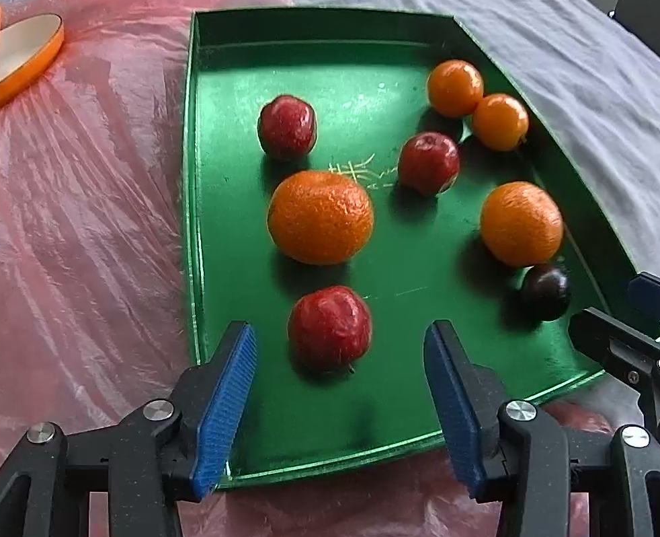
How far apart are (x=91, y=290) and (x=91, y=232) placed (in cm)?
3.2

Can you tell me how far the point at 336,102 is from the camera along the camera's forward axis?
0.257 m

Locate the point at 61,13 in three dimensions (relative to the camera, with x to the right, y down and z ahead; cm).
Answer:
(-27.9, -24.9, 29.4)

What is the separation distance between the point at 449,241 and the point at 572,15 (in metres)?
0.425

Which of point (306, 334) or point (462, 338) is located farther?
point (462, 338)

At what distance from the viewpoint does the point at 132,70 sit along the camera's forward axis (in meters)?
0.241

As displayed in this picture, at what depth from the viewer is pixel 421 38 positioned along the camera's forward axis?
306 mm

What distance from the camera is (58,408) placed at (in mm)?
134

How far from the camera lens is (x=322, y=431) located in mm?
157

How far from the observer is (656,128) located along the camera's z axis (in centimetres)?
27.5

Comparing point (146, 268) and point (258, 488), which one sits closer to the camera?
point (258, 488)

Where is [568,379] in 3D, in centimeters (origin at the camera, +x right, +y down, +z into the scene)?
(11.6, 5.8, 17.4)

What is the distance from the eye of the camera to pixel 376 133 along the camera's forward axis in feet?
0.802

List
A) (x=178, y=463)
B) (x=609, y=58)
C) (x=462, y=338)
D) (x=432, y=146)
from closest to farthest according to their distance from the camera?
(x=178, y=463) < (x=462, y=338) < (x=432, y=146) < (x=609, y=58)

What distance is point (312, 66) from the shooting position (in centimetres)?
27.5

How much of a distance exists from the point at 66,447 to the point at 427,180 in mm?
195

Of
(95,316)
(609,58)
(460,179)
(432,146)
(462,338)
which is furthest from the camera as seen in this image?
(609,58)

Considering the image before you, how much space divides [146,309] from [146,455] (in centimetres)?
11.5

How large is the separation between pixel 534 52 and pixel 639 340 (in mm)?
320

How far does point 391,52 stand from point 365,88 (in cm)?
6.2

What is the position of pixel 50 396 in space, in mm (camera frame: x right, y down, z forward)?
(-114, 56, 136)

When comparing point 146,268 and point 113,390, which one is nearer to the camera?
point 113,390

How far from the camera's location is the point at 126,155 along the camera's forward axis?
0.206 metres
